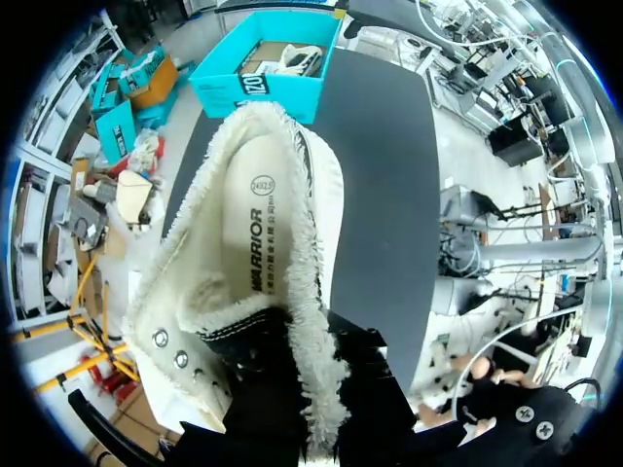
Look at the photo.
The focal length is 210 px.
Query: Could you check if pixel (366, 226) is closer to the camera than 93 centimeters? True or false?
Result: True
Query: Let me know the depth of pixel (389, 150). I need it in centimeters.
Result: I'd say 47.3 centimeters.
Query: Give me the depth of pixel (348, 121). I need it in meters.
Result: Maybe 0.466 meters.
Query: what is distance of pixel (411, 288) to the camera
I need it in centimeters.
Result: About 45.2 centimeters from the camera.
